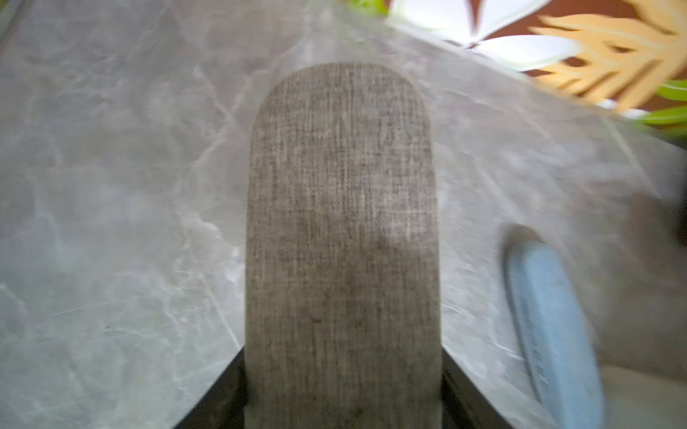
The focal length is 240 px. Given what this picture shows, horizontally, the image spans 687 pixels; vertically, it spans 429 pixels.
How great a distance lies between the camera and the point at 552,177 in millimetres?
284

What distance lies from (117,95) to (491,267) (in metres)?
0.379

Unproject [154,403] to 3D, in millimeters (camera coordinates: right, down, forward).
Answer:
(-137, 131, 175)

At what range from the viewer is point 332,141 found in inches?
2.72

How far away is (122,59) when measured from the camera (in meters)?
0.212

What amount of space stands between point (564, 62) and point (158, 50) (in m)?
0.459

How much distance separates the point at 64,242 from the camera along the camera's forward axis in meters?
0.181

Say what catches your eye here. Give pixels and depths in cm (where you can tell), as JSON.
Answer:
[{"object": "grey-brown woven glasses case", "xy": [341, 223]}, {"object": "light blue case", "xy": [553, 334], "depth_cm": 21.1}]

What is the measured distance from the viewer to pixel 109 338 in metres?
0.177

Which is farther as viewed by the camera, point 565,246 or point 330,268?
point 565,246

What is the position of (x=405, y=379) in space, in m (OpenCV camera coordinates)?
(0.017, 0.041, 0.063)

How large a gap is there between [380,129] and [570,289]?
0.278m

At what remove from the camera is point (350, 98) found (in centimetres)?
7.1

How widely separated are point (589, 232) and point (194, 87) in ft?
1.465

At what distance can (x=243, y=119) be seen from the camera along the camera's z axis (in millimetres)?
223

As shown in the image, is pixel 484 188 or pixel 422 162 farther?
pixel 484 188

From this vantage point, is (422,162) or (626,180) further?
(626,180)

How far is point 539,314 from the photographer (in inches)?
8.39
